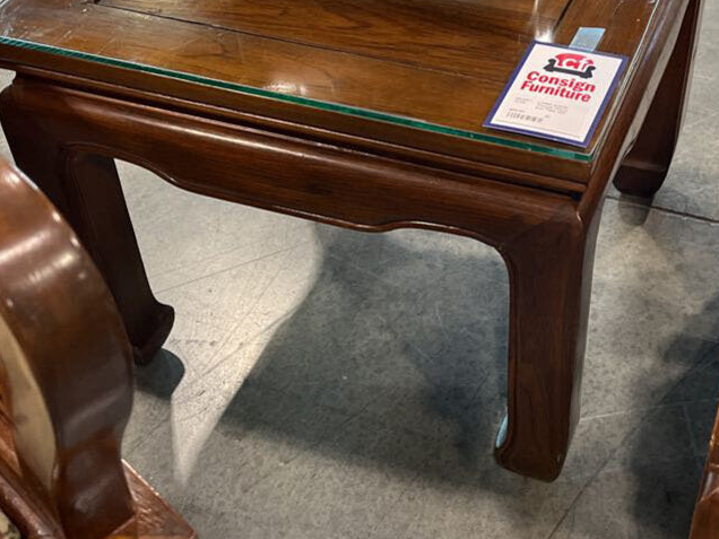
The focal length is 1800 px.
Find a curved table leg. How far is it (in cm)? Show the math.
Pixel: (545, 339)
Opposite edges: (534, 476), (563, 200)
Apparent size = sqrt((563 - 534)^2 + (476 - 200)^2) = 278 px
Physical size ≈ 25.2 cm
Distance from the camera = focal length * physical size / apparent size = 1800 * 25.2 / 278 = 163.2 cm
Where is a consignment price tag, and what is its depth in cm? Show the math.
Pixel: (557, 93)
Opposite edges: (486, 124), (625, 61)
Apparent size = sqrt((625 - 486)^2 + (124 - 61)^2) = 153 px
Physical size ≈ 12.9 cm
Distance from the camera = focal length * physical size / apparent size = 1800 * 12.9 / 153 = 151.8 cm
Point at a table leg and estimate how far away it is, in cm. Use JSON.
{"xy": [667, 98], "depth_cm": 203.3}
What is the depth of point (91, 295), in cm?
118.6
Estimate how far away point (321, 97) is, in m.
1.538
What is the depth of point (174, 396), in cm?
193.2
